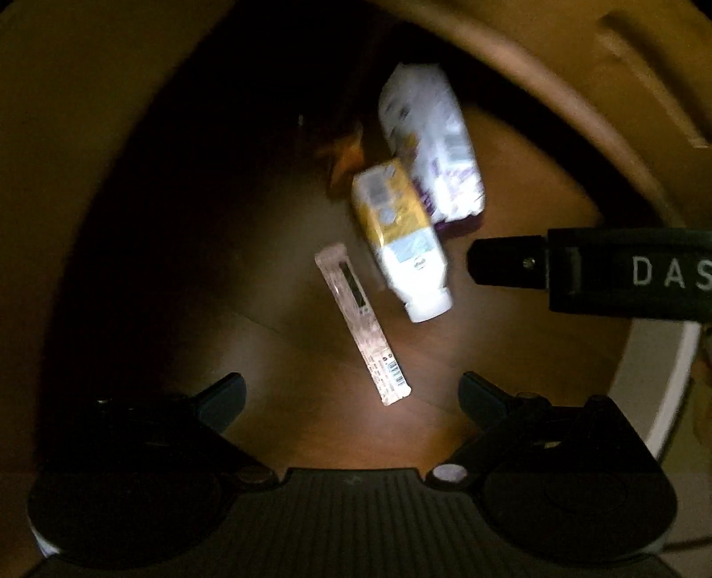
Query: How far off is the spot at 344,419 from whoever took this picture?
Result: 26.3 cm
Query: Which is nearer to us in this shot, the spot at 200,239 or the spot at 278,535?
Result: The spot at 278,535
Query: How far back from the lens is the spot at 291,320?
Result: 25.4 cm
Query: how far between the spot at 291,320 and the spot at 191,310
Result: 8.2 cm
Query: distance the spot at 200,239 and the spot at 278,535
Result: 23.9 cm
